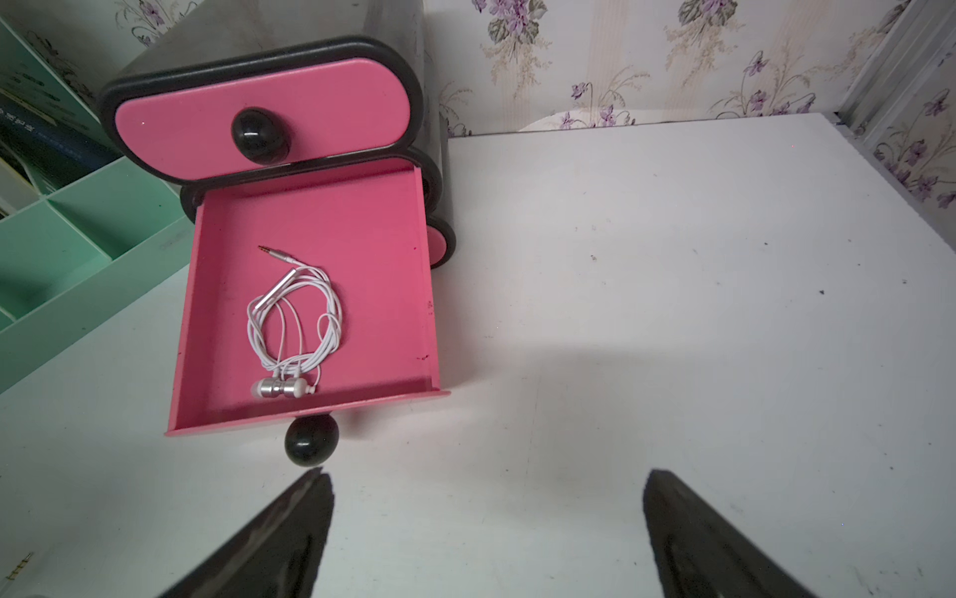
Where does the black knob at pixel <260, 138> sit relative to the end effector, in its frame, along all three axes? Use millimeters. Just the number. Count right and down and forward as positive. (-133, -78, +154)
